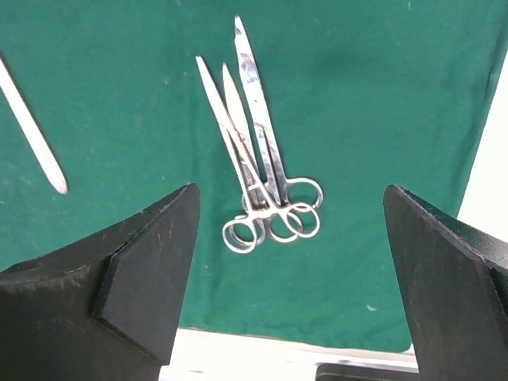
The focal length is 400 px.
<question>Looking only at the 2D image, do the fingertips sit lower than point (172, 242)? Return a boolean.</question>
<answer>False.</answer>
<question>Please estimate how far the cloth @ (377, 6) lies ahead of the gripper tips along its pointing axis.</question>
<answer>11.3 centimeters forward.</answer>
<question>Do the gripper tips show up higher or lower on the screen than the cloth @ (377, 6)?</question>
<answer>Lower.</answer>
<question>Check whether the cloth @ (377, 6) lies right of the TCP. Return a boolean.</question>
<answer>true</answer>
